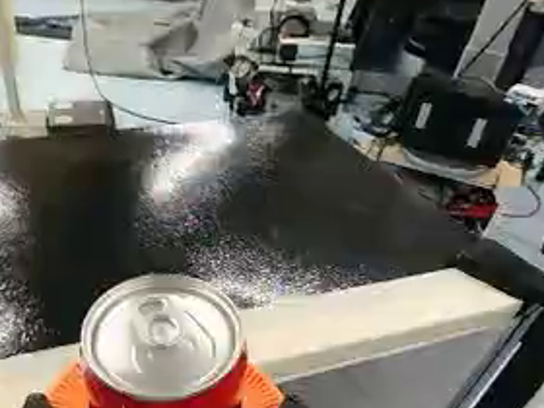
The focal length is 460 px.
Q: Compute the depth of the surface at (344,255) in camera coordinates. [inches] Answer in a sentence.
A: That's 16.1 inches.
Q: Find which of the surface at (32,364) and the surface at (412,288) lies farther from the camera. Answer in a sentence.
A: The surface at (412,288) lies farther out.
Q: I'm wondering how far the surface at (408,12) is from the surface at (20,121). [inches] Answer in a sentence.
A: It comes to 80.8 inches.
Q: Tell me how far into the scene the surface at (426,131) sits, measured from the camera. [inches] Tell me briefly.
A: Approximately 66.6 inches.
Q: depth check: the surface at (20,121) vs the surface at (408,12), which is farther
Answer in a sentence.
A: It would be the surface at (408,12).
